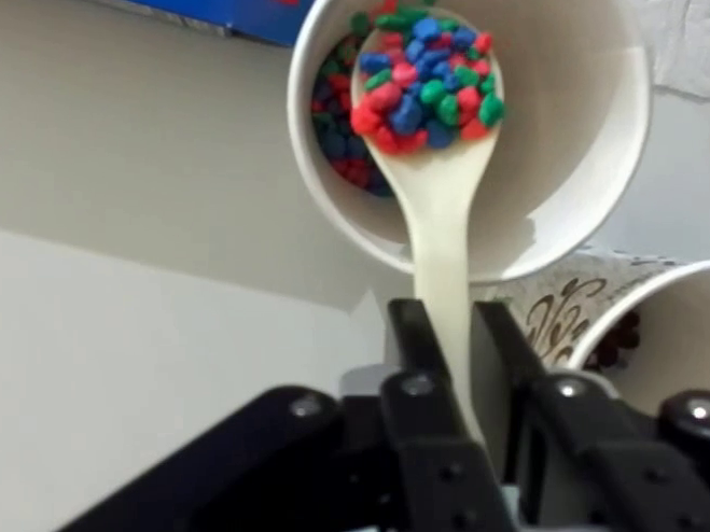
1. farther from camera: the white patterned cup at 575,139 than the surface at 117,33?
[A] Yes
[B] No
B
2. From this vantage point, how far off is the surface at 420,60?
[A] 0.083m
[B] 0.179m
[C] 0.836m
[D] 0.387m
B
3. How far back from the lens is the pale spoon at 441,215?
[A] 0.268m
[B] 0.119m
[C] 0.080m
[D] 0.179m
D
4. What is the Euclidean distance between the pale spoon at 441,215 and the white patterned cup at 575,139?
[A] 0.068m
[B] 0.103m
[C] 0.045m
C
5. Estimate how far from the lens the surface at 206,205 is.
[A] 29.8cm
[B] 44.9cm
A
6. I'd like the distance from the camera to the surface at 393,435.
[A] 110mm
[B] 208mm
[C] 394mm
A
